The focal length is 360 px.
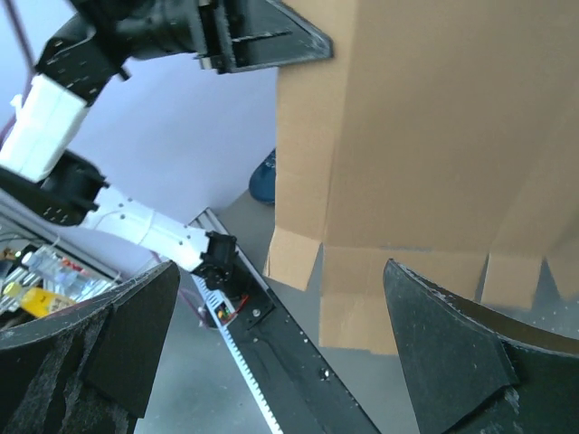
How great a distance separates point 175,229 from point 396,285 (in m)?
0.52

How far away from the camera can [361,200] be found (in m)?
0.34

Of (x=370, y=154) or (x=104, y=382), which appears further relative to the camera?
(x=370, y=154)

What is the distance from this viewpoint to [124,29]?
0.31 meters

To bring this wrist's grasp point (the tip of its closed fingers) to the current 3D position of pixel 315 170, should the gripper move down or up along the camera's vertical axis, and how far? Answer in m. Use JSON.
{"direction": "up", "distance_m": 0.066}

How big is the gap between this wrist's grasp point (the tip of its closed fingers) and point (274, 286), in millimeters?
567

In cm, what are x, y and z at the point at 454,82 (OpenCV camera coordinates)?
(12.1, -10.0, 25.7)

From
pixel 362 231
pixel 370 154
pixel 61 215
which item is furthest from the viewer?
pixel 61 215

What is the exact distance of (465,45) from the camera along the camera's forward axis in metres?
0.24

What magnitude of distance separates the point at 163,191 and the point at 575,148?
81.5cm

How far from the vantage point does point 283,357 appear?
60.0cm

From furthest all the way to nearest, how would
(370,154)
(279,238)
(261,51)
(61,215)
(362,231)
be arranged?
(61,215)
(279,238)
(362,231)
(370,154)
(261,51)

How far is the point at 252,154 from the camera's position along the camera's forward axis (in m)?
0.95

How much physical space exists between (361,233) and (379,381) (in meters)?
0.27

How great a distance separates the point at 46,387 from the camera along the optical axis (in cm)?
6.7

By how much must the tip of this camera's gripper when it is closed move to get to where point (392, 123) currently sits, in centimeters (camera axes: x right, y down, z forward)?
(8.6, -9.8, 13.6)

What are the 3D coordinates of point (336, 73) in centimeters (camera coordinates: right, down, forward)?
(3.7, -11.4, 27.6)

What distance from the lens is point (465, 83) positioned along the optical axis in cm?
25.6

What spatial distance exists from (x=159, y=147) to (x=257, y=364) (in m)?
0.53

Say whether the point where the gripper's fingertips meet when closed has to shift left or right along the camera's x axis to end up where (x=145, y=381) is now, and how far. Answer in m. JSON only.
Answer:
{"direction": "left", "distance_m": 0.043}

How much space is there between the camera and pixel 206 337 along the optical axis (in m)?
0.71

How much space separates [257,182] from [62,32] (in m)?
0.58

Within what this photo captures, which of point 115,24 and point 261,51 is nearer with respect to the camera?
point 261,51

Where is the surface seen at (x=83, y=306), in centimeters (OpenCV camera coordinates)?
(-5.5, 2.3, 9.4)

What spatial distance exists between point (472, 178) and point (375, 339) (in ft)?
0.64

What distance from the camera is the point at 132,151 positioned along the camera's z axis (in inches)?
31.58
